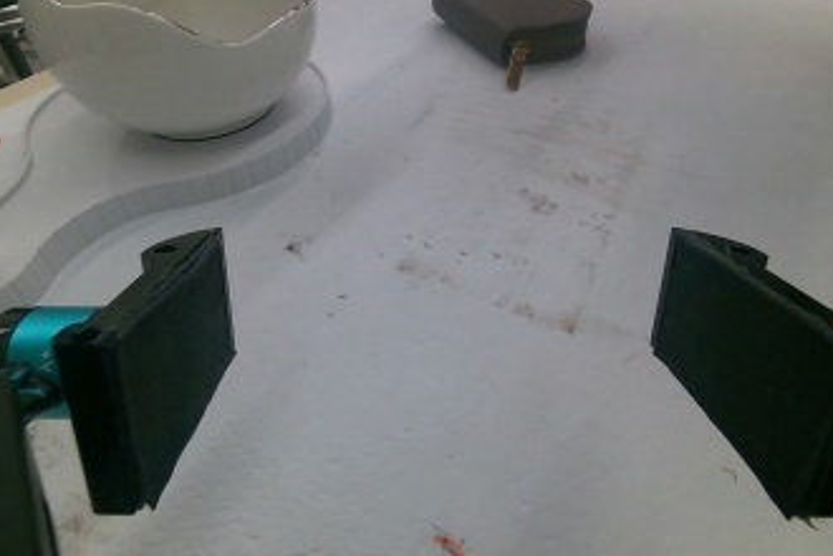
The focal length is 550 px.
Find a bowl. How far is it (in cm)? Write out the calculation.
Pixel: (175, 36)
Edge pixels: (34, 44), (311, 44)
Size in pixels = 311 − 34 = 277 px
Actual size ≈ 12.2 cm
Depth = focal length × actual size / size in pixels = 550 × 12.2 / 277 = 24.2 cm
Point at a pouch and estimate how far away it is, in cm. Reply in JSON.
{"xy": [513, 13], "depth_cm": 36.9}
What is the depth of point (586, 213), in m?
0.255
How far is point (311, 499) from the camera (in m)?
0.158
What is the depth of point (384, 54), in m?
0.400
